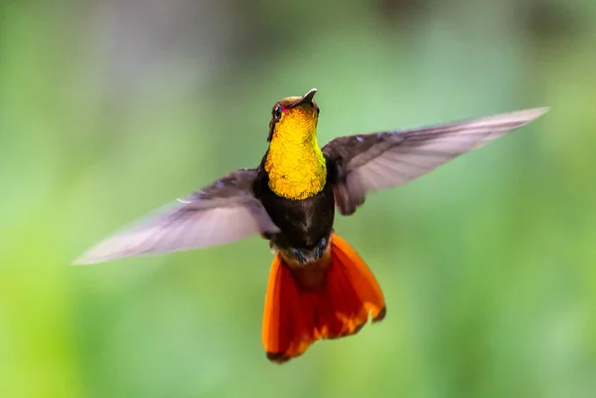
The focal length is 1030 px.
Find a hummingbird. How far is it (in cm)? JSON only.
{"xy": [305, 216], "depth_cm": 25.7}
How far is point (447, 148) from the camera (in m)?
0.243
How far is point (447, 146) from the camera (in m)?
0.243
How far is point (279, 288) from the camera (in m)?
0.268
